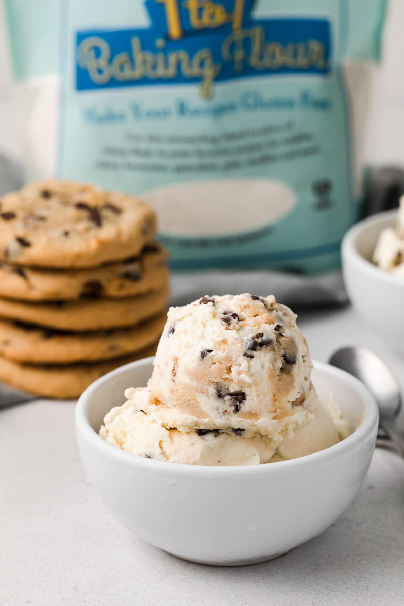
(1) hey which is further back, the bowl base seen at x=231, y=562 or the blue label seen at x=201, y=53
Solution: the blue label
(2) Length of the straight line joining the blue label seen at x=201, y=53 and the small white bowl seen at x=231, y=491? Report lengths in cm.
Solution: 37.1 cm
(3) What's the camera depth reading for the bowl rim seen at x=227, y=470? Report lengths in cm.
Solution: 39.6 cm
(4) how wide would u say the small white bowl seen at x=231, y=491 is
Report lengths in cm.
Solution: 10.1 cm
